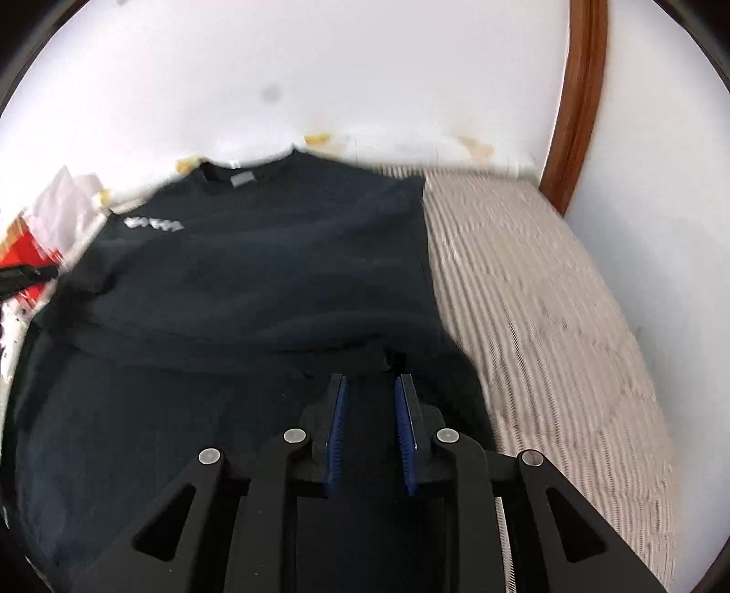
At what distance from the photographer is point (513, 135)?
1.383 ft

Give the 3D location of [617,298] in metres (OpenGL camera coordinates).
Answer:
(0.417, 0.020, -0.359)

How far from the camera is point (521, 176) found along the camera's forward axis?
423 mm

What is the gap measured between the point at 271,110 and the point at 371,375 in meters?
0.46

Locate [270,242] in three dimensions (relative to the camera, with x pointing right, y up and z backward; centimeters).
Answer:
(-9.4, 6.0, -23.7)

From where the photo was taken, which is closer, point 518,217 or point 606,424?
point 606,424

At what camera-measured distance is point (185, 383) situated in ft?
0.55

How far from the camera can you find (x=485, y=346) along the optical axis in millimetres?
203

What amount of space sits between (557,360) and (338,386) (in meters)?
0.18

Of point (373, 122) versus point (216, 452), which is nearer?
point (216, 452)

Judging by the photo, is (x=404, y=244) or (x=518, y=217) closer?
(x=404, y=244)

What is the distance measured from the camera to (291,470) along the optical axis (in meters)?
0.07

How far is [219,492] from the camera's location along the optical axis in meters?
0.05

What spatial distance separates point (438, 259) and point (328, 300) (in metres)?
0.12

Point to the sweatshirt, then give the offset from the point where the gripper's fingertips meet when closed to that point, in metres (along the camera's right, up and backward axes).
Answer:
(274,256), offset (-0.086, 0.081, -0.095)

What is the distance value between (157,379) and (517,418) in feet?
0.86

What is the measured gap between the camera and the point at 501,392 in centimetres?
17.9

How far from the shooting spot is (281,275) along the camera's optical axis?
0.21 meters
